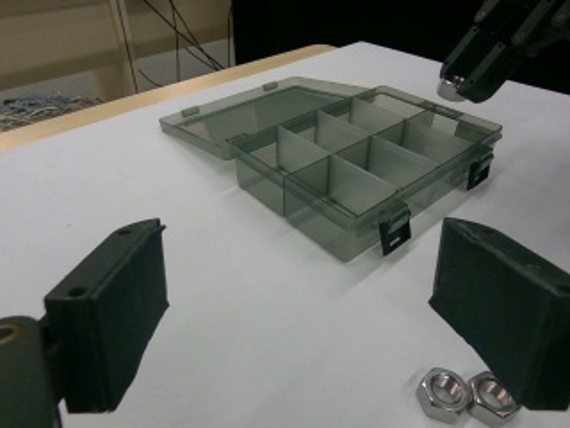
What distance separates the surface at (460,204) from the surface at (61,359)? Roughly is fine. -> approximately 32 cm
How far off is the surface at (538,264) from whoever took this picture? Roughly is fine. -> approximately 8 cm
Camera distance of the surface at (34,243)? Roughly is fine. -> approximately 27 cm
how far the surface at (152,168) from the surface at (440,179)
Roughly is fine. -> approximately 25 cm
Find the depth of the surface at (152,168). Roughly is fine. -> approximately 35 cm
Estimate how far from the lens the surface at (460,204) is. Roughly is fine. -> approximately 32 cm
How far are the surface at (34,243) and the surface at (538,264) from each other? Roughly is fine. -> approximately 30 cm
